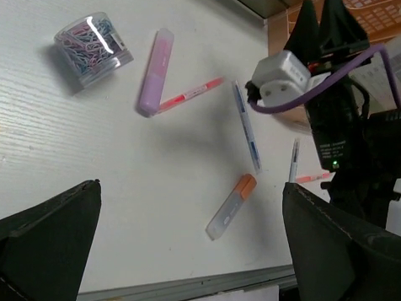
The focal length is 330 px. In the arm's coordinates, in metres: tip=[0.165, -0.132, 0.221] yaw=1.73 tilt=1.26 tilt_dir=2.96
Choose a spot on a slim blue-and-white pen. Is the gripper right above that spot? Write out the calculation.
Slim blue-and-white pen: pixel (246, 126)
Going straight down, the gripper lands at: (26, 208)
Gap right in the picture ≈ 0.306 m
Gap up in the picture ≈ 0.144 m
Picture right, in the arm's axes = (cos(yaw), sin(yaw)) = (cos(1.73), sin(1.73)) = (-0.159, 0.987)
Picture up, in the arm's axes = (-sin(yaw), cos(yaw)) = (-0.987, -0.159)
Move = gap right · picture right + gap up · picture up = 0.306 · (-0.159, 0.987) + 0.144 · (-0.987, -0.159) = (-0.191, 0.279) m
New position = tip + move = (0.165, -0.132) + (-0.191, 0.279) = (-0.026, 0.147) m
Distance to move = √((-0.191)² + 0.279²) = 0.338 m
Lined up (within 0.02 m)? 0.338 ≥ 0.02, so no
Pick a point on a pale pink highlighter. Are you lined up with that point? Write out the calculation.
Pale pink highlighter: pixel (154, 71)
Going straight down, the gripper lands at: (26, 208)
Gap right in the picture ≈ 0.117 m
Gap up in the picture ≈ 0.168 m
Picture right, in the arm's axes = (cos(yaw), sin(yaw)) = (cos(1.73), sin(1.73)) = (-0.159, 0.987)
Picture up, in the arm's axes = (-sin(yaw), cos(yaw)) = (-0.987, -0.159)
Move = gap right · picture right + gap up · picture up = 0.117 · (-0.159, 0.987) + 0.168 · (-0.987, -0.159) = (-0.184, 0.089) m
New position = tip + move = (0.165, -0.132) + (-0.184, 0.089) = (-0.019, -0.043) m
Distance to move = √((-0.184)² + 0.089²) = 0.204 m
Lined up (within 0.02 m)? 0.204 ≥ 0.02, so no
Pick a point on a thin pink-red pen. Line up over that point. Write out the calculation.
Thin pink-red pen: pixel (191, 93)
Going straight down, the gripper lands at: (26, 208)
Gap right in the picture ≈ 0.186 m
Gap up in the picture ≈ 0.165 m
Picture right, in the arm's axes = (cos(yaw), sin(yaw)) = (cos(1.73), sin(1.73)) = (-0.159, 0.987)
Picture up, in the arm's axes = (-sin(yaw), cos(yaw)) = (-0.987, -0.159)
Move = gap right · picture right + gap up · picture up = 0.186 · (-0.159, 0.987) + 0.165 · (-0.987, -0.159) = (-0.192, 0.157) m
New position = tip + move = (0.165, -0.132) + (-0.192, 0.157) = (-0.027, 0.025) m
Distance to move = √((-0.192)² + 0.157²) = 0.248 m
Already lined up (within 0.02 m)? 0.248 ≥ 0.02, so no
